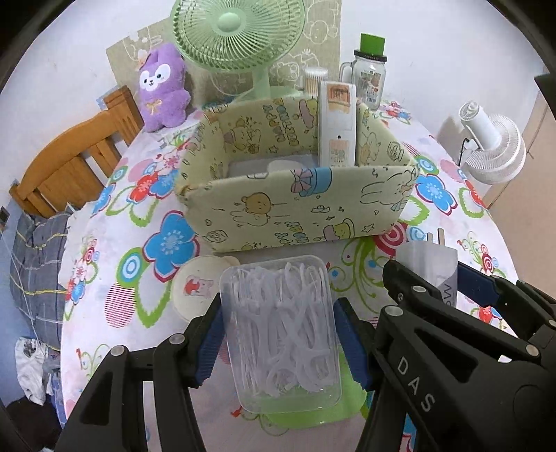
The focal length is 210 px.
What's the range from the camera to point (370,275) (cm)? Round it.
20 centimetres.
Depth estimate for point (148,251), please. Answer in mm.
230 millimetres.
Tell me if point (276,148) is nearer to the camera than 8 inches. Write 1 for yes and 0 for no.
0
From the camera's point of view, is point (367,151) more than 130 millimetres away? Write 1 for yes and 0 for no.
1
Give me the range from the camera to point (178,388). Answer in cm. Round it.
5 centimetres.
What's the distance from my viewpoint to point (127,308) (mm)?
193 millimetres.
